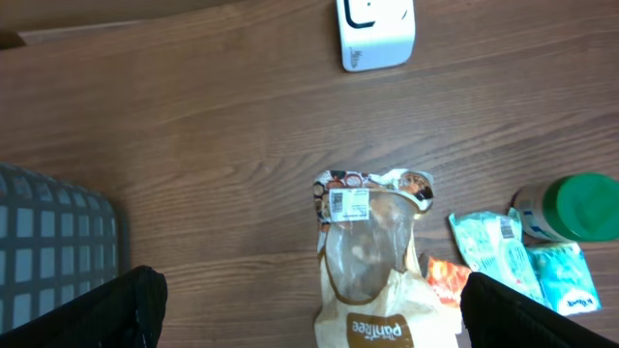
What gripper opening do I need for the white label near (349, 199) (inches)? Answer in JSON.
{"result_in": 1.8}
